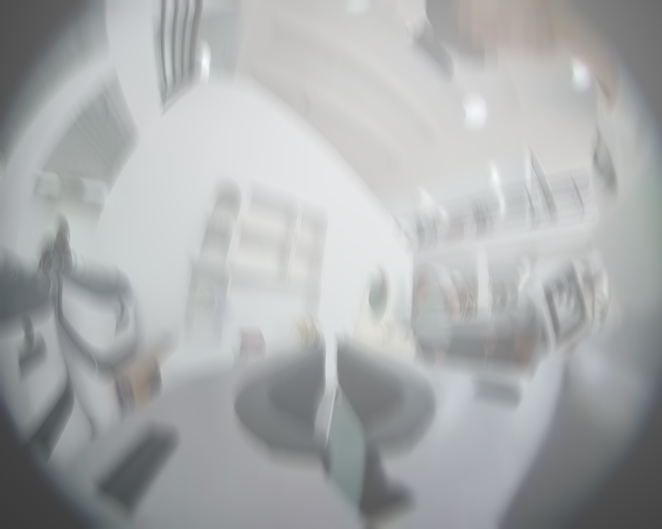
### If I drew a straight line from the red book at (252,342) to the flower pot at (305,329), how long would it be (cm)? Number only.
38.1

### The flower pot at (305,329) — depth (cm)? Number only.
99.0

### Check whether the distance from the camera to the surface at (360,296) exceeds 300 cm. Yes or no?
No

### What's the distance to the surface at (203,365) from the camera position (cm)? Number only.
56.7

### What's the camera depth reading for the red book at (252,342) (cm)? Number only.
94.1

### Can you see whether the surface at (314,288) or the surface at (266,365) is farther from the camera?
surface at (314,288)

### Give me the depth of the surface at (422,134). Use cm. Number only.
400.9

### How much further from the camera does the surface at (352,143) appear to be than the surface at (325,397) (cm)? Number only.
344.6

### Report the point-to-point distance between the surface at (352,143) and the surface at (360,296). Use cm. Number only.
506.0

